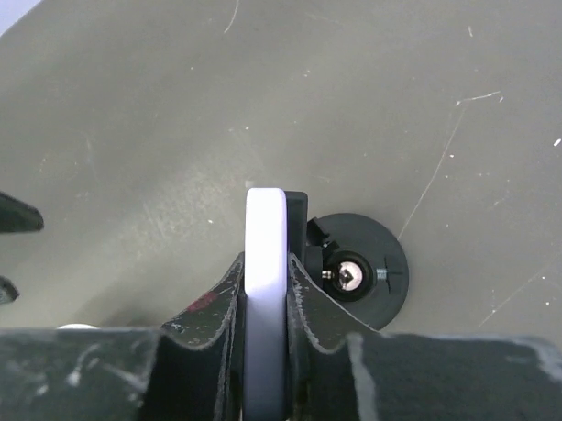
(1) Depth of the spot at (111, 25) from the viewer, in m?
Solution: Close to 0.451 m.
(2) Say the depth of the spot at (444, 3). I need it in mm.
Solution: About 370 mm from the camera.
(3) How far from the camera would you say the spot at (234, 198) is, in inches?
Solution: Estimated at 14.7 in.
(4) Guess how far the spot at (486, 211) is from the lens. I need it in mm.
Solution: Its depth is about 324 mm.
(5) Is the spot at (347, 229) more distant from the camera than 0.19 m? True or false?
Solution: True
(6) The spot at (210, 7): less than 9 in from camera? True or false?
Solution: False
